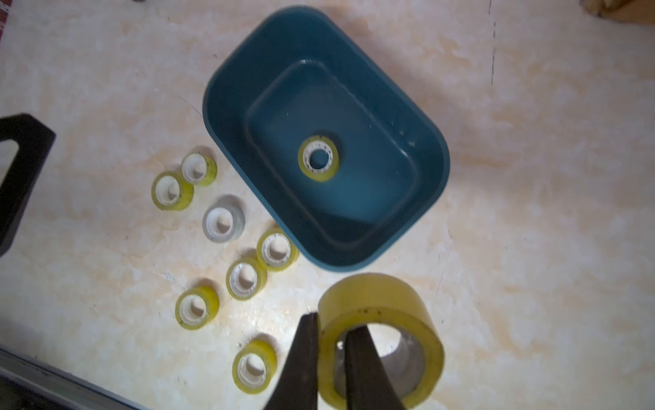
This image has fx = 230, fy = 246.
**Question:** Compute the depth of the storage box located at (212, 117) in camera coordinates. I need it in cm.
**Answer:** The storage box located at (212, 117) lies at roughly 25.3 centimeters from the camera.

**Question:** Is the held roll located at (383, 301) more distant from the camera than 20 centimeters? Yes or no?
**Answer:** No.

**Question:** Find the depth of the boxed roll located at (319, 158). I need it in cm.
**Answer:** As far as I can tell, the boxed roll located at (319, 158) is 29.1 centimeters from the camera.

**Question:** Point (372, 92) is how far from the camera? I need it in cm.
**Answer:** In camera coordinates, point (372, 92) has a depth of 25.4 centimeters.

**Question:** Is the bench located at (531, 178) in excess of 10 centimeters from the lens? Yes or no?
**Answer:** Yes.

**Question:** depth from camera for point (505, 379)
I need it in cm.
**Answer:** As far as I can tell, point (505, 379) is 24.4 centimeters from the camera.

